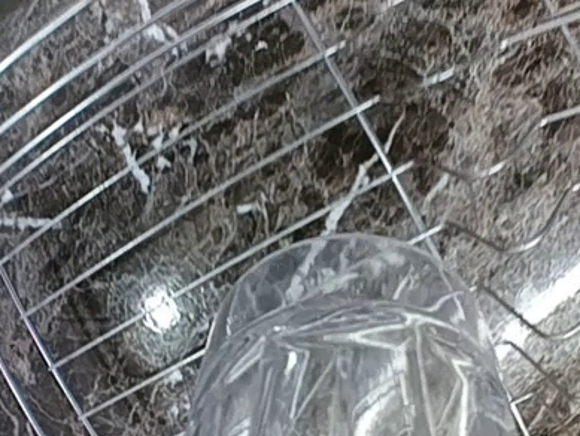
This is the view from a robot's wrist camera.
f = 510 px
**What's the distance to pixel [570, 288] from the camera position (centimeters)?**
The z-distance from the camera to pixel [570, 288] is 23.1 centimetres.

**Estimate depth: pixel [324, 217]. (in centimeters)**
The distance between the lens and pixel [324, 217] is 24.4 centimetres.

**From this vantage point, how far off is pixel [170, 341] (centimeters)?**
The camera sees pixel [170, 341] at a depth of 25.3 centimetres.

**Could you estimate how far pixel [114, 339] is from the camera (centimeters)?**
In this image, the depth of pixel [114, 339] is roughly 25.6 centimetres.

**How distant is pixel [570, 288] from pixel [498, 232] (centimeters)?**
Taking depth into account, pixel [498, 232] and pixel [570, 288] are 5.0 centimetres apart.

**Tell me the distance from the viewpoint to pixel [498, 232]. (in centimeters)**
Measured from the camera, pixel [498, 232] is 23.5 centimetres away.

